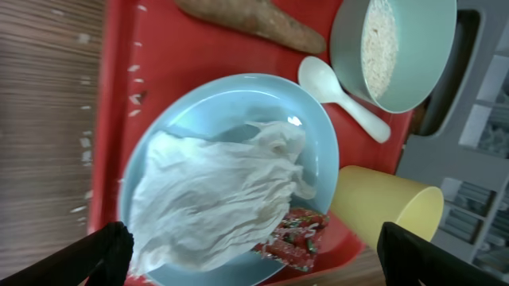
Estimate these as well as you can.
Which way is the small yellow cup from the fingertips, left or right, and how far?
A. 11 centimeters to the right
B. 11 centimeters to the left
=> A
Which way is the red tray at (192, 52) from the fingertips, left or right, and how far?
A. 4 centimeters to the left
B. 4 centimeters to the right
=> A
Relative to the gripper's current aim, how far over and up or down is the pale blue plate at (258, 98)?
=> 0 centimeters to the right; 2 centimeters up
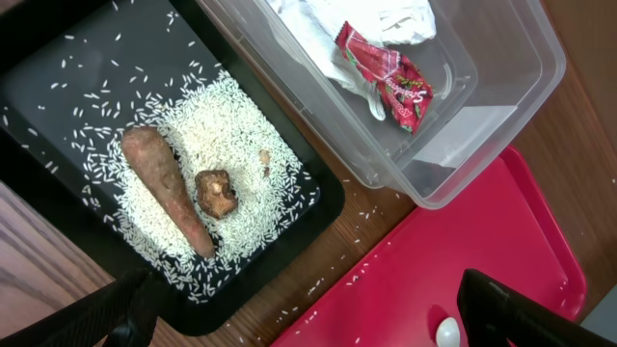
Which way is the red tray at (494, 232) from the fingertips, left or right, and how far?
A. 23 centimeters to the left
B. 23 centimeters to the right
=> B
Which way is the red wrapper from the fingertips, left or right, and how far?
A. 7 centimeters to the left
B. 7 centimeters to the right
=> B
Relative to the gripper's current aim, how far over and up or down is the black tray at (37, 22)?
A. 19 centimeters to the left; 7 centimeters down
B. 19 centimeters to the left; 7 centimeters up
C. 19 centimeters to the right; 7 centimeters up
D. 19 centimeters to the right; 7 centimeters down
=> B
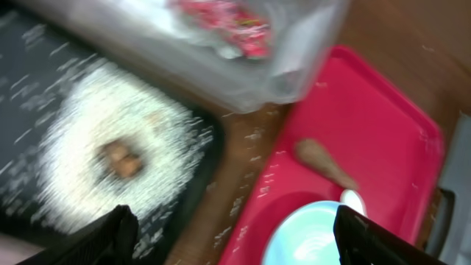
Which way is the black tray at (26, 48) from the fingertips, left or right, and how far?
A. 21 centimeters to the right
B. 21 centimeters to the left
=> B
Which way is the red tray at (380, 136) from the fingertips, left or right, and how far?
A. 24 centimeters to the left
B. 24 centimeters to the right
=> B
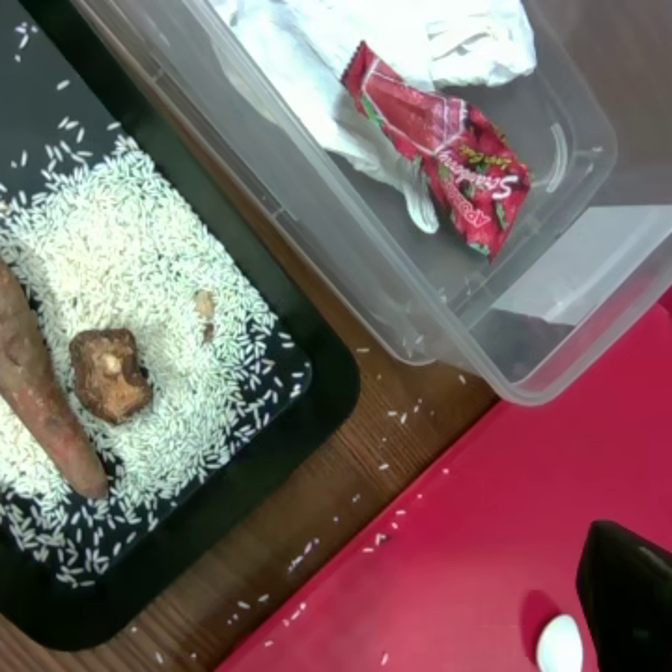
Which way is the red wrapper from the fingertips, left or right, and how far?
A. 7 centimeters to the right
B. 7 centimeters to the left
=> A
Which way is the red tray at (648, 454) from the fingertips, left or right, and how far?
A. 23 centimeters to the left
B. 23 centimeters to the right
=> B
